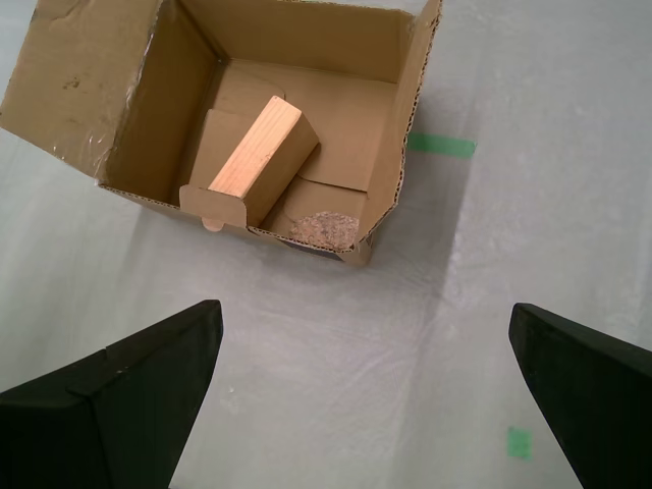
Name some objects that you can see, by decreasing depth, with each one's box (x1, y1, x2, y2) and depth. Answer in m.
- green tape: [408, 132, 477, 159]; 0.404 m
- wooden block: [209, 96, 319, 226]; 0.359 m
- green tape: [507, 427, 532, 460]; 0.345 m
- cardboard box: [0, 0, 440, 265]; 0.344 m

